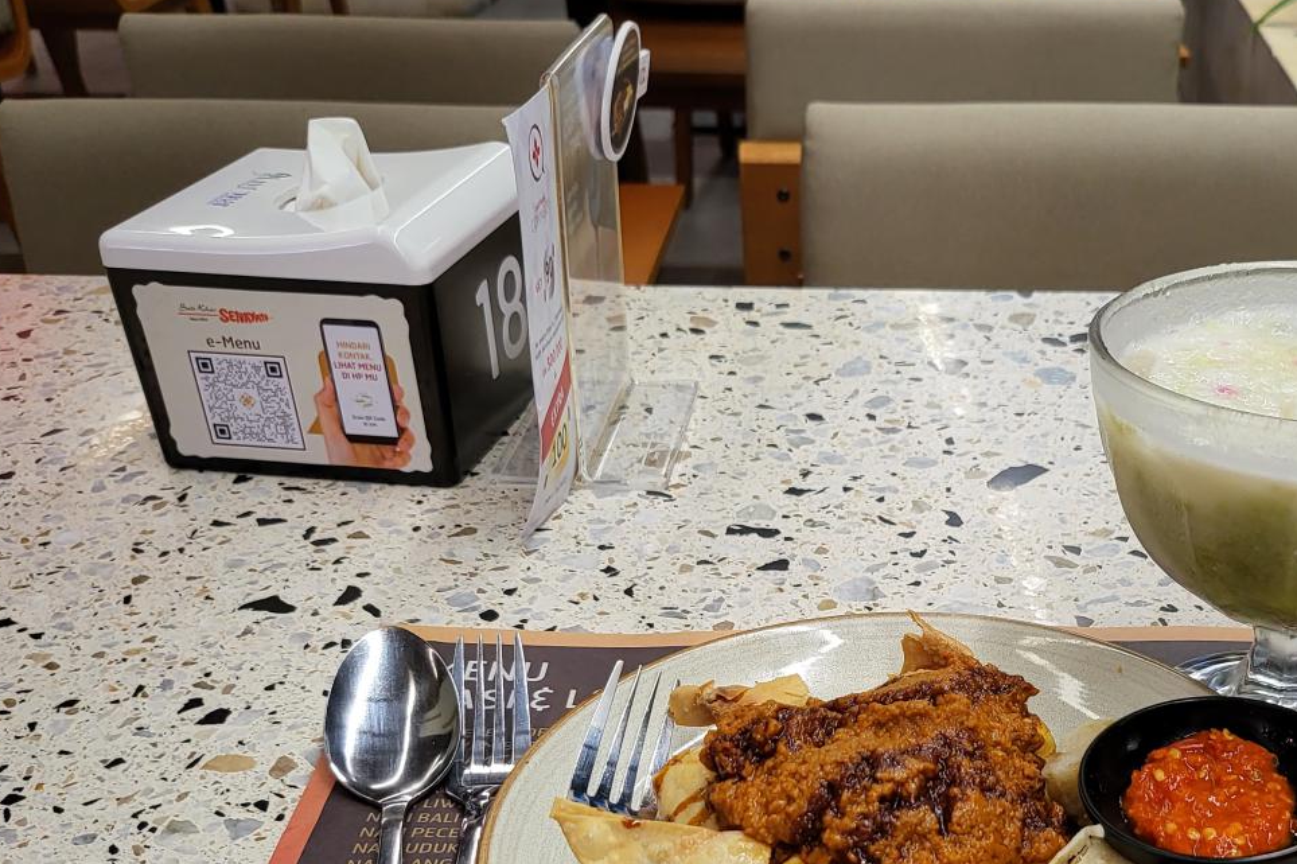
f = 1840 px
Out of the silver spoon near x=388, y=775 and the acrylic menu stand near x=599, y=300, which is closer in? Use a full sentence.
Between the acrylic menu stand near x=599, y=300 and the silver spoon near x=388, y=775, the nearer to the camera turns out to be the silver spoon.
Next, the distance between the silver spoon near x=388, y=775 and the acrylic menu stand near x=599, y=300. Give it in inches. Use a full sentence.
The Euclidean distance from the silver spoon near x=388, y=775 to the acrylic menu stand near x=599, y=300 measures 12.1 in.
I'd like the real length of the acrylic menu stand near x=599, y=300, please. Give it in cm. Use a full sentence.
In the real world, the longest dimension of the acrylic menu stand near x=599, y=300 is about 21.1 cm.
